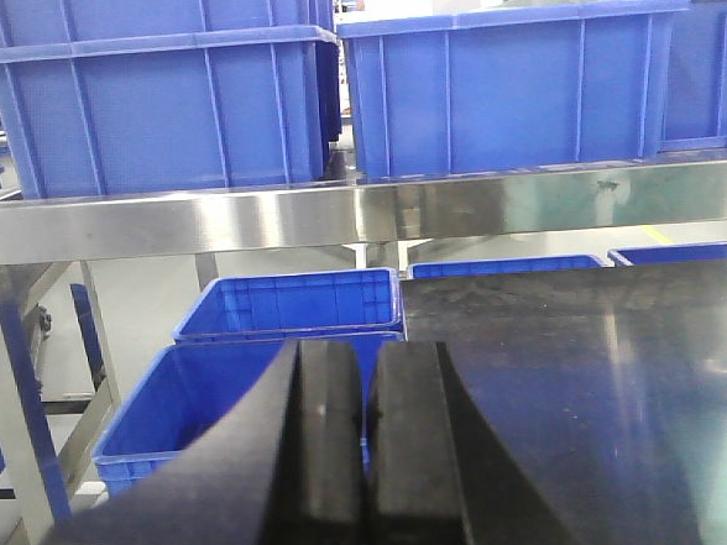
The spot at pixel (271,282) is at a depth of 1371 mm.
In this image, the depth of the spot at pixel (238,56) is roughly 588 mm.
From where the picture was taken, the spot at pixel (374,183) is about 594 mm away.
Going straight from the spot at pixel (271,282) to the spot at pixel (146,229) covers 778 mm.
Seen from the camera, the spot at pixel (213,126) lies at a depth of 612 mm.
